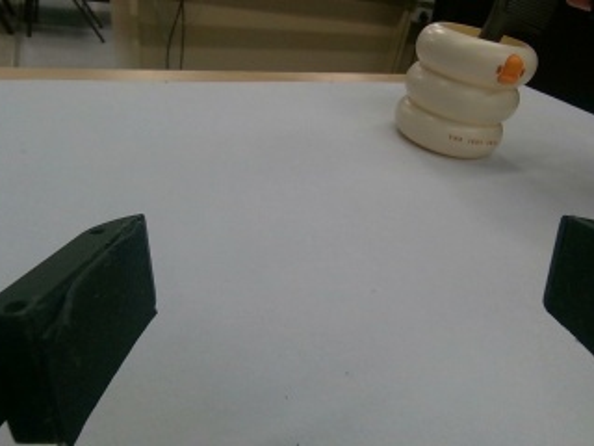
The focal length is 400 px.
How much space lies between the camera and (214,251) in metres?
0.21

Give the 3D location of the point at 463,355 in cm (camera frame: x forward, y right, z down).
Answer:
(18.4, 7.7, 6.2)

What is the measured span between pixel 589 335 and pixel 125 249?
0.323 ft

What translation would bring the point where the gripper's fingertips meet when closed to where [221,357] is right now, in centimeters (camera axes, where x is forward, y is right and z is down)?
(5.3, -4.3, 5.3)

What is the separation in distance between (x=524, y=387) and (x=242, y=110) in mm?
307

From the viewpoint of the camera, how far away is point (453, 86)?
1.096 ft

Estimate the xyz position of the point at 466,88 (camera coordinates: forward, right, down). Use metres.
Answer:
(0.331, 0.141, -0.112)

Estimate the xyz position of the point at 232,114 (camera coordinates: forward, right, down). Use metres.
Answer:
(0.366, -0.058, -0.098)

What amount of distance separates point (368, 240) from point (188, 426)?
0.14 metres

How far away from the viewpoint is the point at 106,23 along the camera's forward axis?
292.3 centimetres

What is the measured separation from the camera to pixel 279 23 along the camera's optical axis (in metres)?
1.60

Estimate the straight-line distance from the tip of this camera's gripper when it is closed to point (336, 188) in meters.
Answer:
0.18

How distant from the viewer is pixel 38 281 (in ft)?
0.21

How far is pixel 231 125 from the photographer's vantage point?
1.133 feet

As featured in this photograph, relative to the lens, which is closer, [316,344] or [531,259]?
[316,344]

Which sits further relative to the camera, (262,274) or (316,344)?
(262,274)

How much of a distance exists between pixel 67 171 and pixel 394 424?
0.752ft

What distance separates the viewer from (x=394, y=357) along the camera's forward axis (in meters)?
0.18

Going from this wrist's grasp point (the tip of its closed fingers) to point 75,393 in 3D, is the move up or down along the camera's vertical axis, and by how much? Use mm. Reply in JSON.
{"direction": "down", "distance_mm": 25}

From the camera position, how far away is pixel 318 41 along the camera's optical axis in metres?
1.72

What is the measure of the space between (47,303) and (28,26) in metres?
3.57

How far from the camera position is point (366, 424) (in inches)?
5.96

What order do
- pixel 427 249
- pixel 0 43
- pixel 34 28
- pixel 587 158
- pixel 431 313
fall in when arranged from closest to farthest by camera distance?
1. pixel 431 313
2. pixel 427 249
3. pixel 587 158
4. pixel 0 43
5. pixel 34 28

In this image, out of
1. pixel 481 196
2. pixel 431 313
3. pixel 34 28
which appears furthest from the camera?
pixel 34 28

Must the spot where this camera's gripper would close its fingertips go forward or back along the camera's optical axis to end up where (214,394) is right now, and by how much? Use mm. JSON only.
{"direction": "forward", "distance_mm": 40}

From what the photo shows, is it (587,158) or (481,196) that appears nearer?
(481,196)
